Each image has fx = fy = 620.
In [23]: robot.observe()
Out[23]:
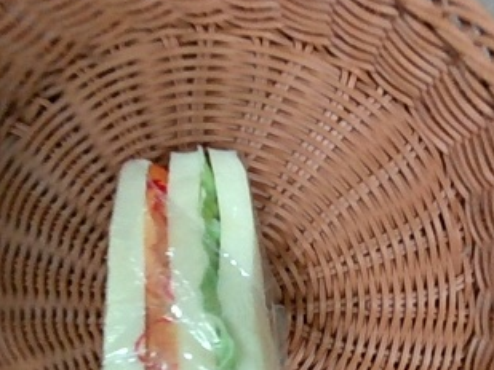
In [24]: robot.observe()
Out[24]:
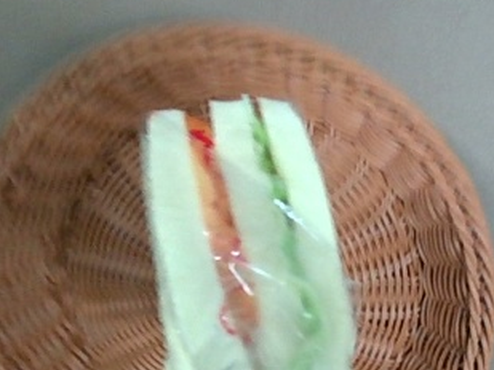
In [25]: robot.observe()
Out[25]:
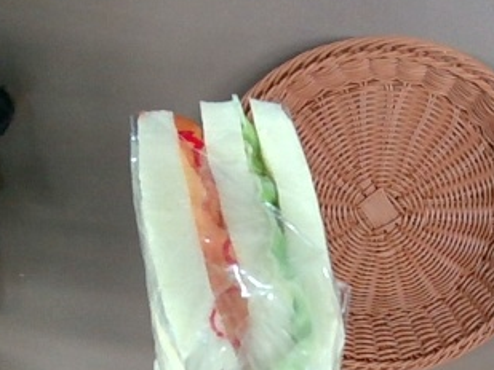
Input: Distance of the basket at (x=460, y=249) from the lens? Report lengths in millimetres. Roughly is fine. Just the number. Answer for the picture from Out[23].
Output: 246
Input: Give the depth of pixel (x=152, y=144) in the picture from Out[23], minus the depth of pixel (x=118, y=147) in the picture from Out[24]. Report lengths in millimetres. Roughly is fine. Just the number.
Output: -117
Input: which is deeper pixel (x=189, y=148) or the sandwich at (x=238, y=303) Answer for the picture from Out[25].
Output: pixel (x=189, y=148)
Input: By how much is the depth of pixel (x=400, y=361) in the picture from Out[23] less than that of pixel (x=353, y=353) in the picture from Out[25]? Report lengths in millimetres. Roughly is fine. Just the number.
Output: 300
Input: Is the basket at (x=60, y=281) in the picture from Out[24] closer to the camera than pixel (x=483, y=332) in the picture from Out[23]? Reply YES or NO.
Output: NO
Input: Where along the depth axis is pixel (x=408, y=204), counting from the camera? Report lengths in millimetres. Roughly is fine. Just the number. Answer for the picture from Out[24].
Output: 340
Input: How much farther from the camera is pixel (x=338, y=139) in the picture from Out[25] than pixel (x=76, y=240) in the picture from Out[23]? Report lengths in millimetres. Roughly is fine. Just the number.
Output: 259
